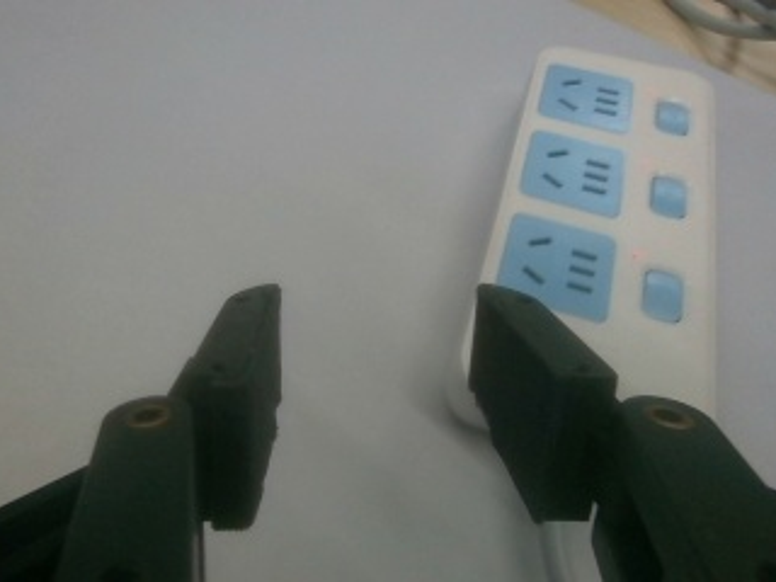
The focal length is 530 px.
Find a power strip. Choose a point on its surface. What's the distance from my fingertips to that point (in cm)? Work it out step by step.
Where the fingertips would meet: pixel (373, 321), depth ≈ 11.2 cm
Power strip: pixel (602, 241), depth ≈ 17.2 cm
Forward = object depth − fingertip depth = 17.2 − 11.2 = 6.0 cm
Right of the fingertips ≈ 8.0 cm
Down from the fingertips ≈ -2.3 cm
Distance = √(forward² + right² + down²) = √(6.0² + 8.0² + (-2.3)²) = 10.3 cm
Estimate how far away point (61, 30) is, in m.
0.284
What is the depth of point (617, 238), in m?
0.173
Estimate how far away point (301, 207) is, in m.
0.219
